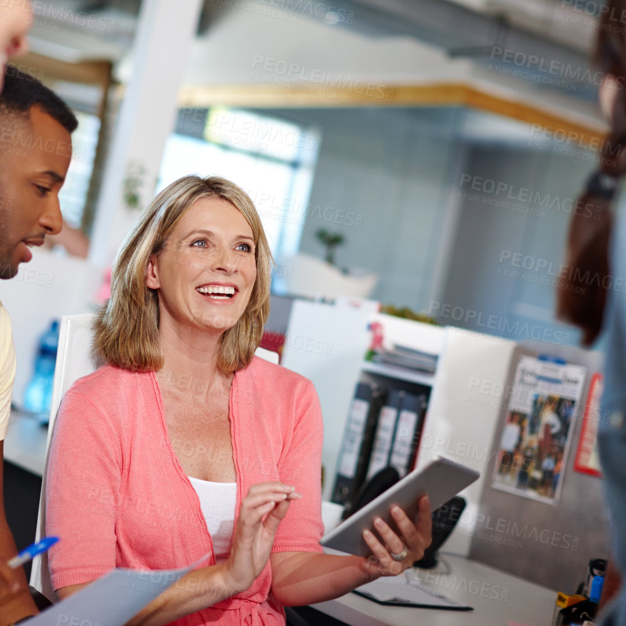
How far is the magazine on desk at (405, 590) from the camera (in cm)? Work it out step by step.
Edges: (363, 597), (470, 606)
True span ≈ 24.5 cm
Span in pixels = √((470 - 363)² + (606 - 597)²) = 107 px
Focal length ≈ 860 px
Distance from the camera = focal length × true span / span in pixels = 860 × 24.5 / 107 = 196.9 cm
